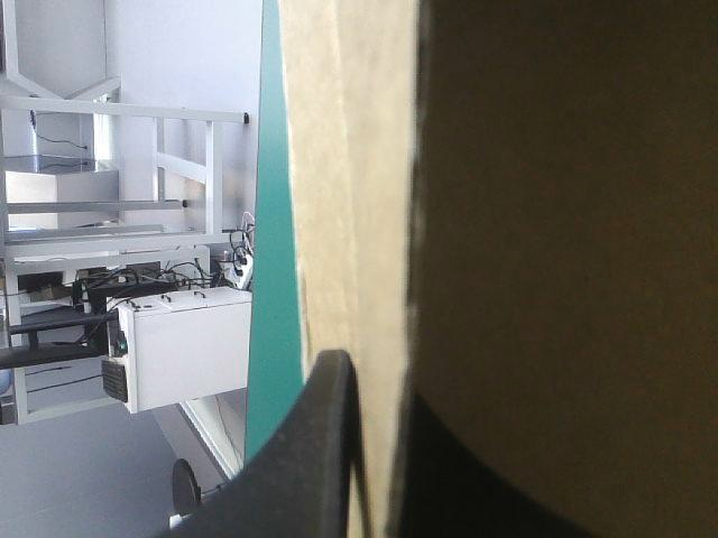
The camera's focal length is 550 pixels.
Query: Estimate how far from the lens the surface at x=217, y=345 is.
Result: Looks like 268.7 cm.
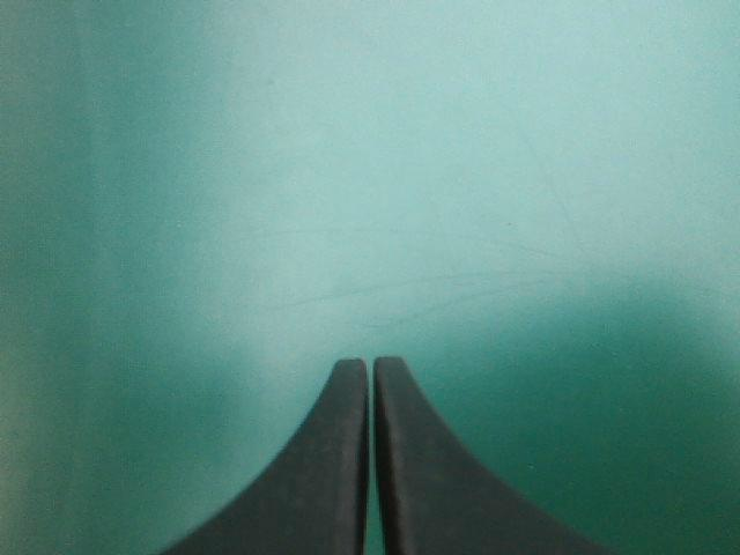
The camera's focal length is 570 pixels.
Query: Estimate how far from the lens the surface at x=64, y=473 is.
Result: Looks like 21.3 cm.
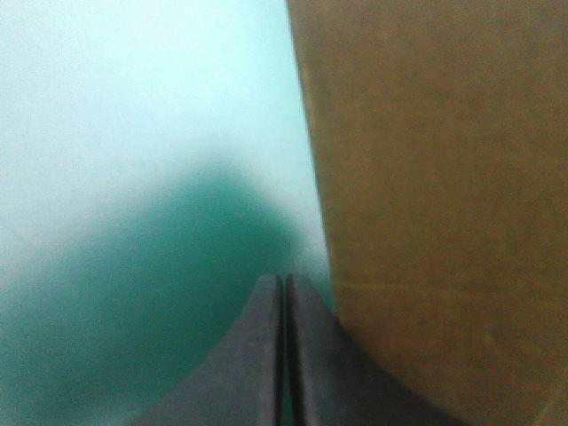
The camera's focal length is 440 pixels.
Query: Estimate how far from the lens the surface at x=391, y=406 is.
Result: Looks like 6.2 cm.
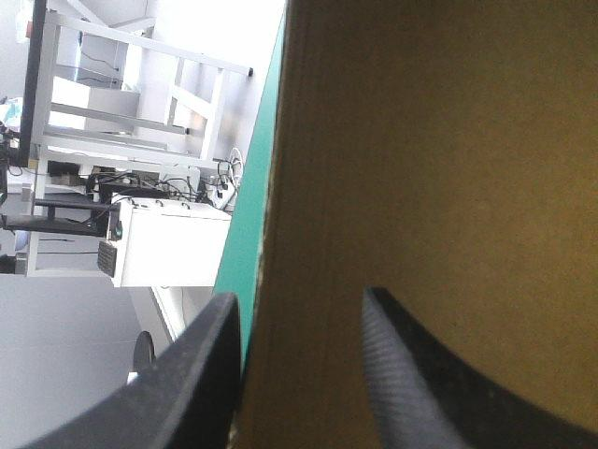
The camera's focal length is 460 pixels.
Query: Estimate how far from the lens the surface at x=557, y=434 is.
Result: Looks like 5.9 cm.
